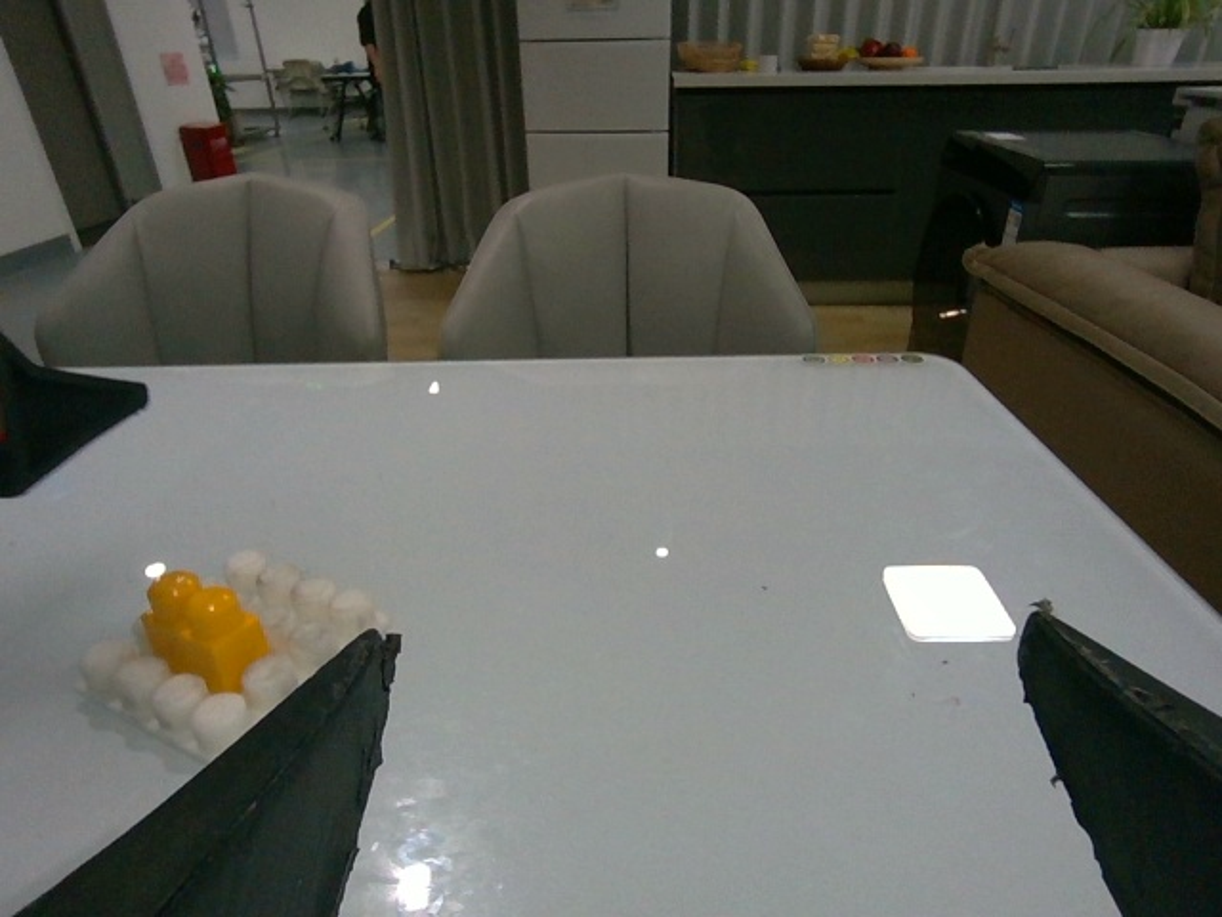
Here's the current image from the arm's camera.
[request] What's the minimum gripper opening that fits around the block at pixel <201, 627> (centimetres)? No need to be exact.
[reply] 7 cm
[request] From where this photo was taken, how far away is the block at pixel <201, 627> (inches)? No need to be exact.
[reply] 16 in
